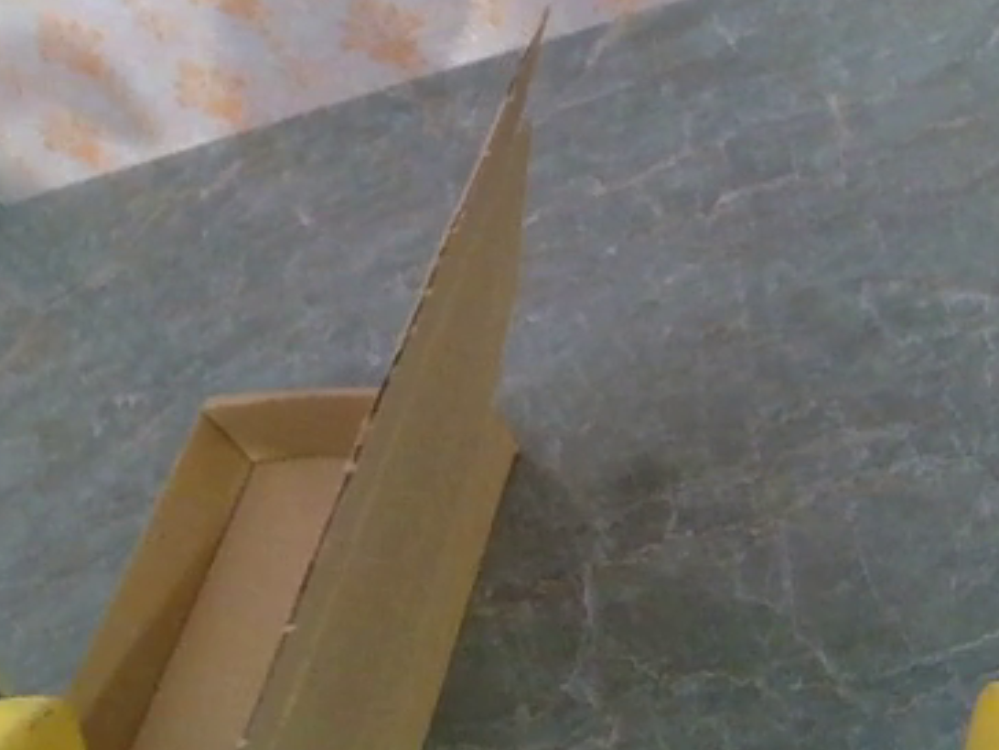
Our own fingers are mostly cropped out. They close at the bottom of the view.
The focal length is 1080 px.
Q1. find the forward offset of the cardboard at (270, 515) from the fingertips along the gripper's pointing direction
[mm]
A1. 318 millimeters

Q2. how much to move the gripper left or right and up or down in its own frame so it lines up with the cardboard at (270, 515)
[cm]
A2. left by 10.8 centimeters, down by 20.3 centimeters

